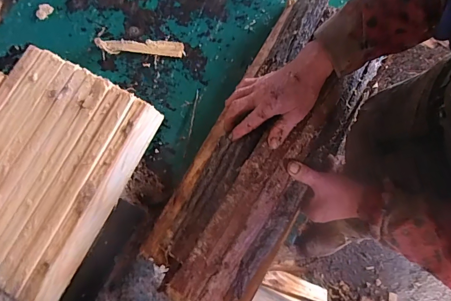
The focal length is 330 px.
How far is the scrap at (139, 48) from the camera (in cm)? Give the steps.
Edge pixels: (96, 45), (184, 49)
Real size ≈ 16.1 cm
Apparent size = √((184 − 96)² + (49 − 45)²) = 88 px
Depth = focal length × real size / apparent size = 330 × 16.1 / 88 = 60.4 cm
